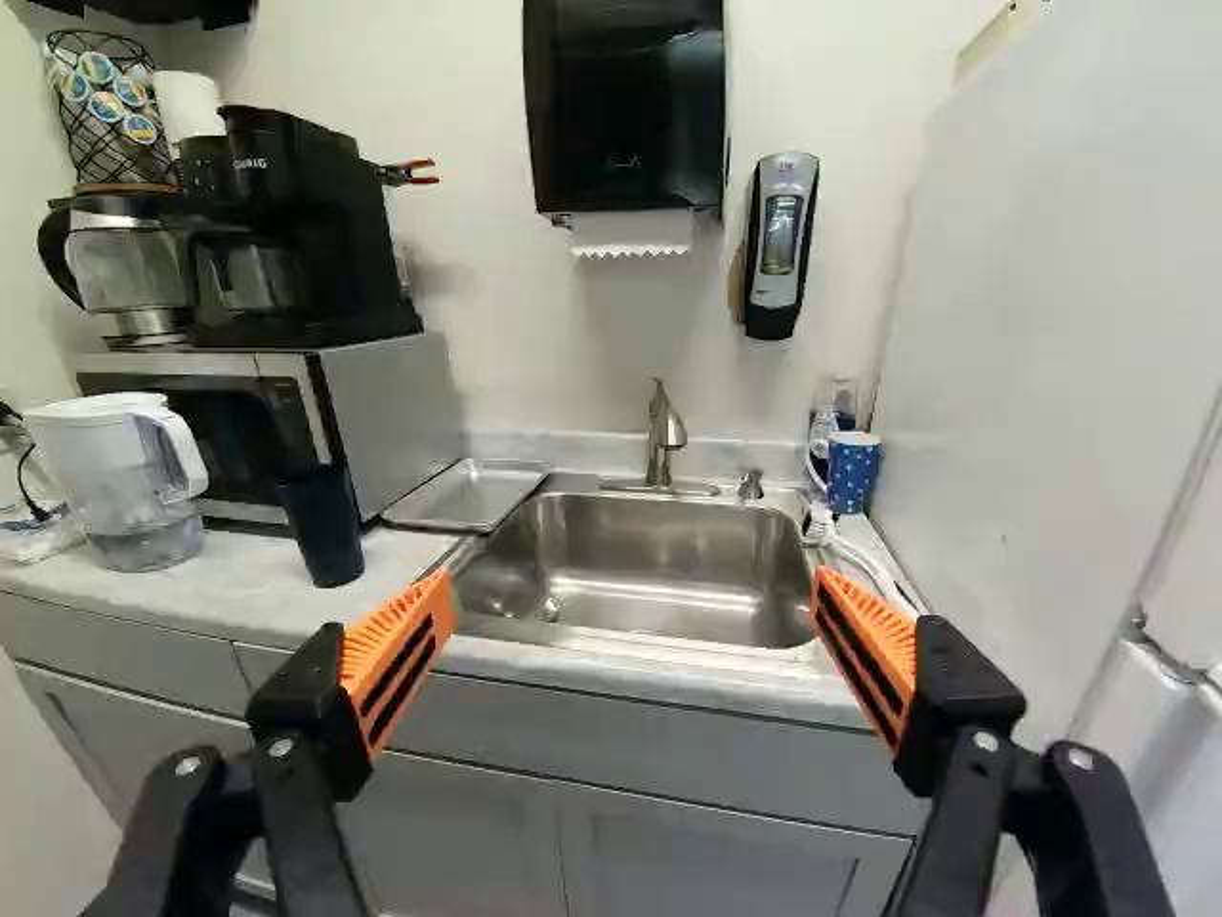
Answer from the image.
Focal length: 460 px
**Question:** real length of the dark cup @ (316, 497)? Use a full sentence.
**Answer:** The longest side of the dark cup @ (316, 497) is approximately 17.5 cm.

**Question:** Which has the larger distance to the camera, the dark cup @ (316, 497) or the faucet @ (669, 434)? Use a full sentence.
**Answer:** Given the dark cup @ (316, 497) and the faucet @ (669, 434), the farther one from the lens is the faucet.

